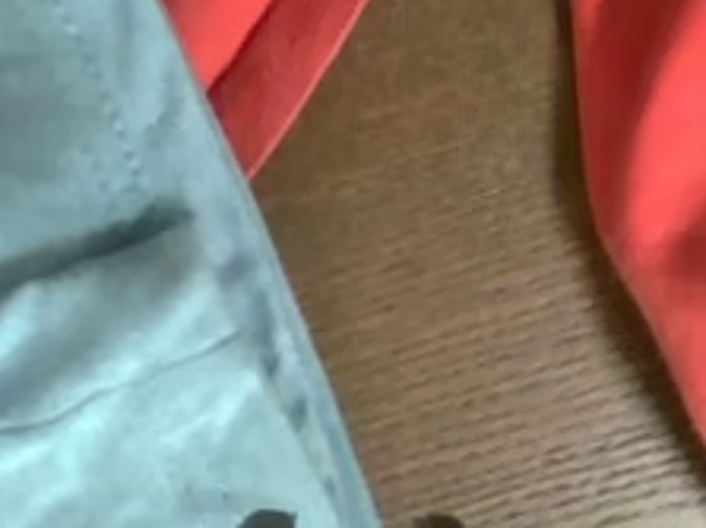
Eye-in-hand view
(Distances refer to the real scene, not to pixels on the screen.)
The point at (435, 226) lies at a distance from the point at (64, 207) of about 6.0 cm.
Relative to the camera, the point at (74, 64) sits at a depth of 15.9 cm.
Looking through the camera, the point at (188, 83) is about 15.5 cm away.
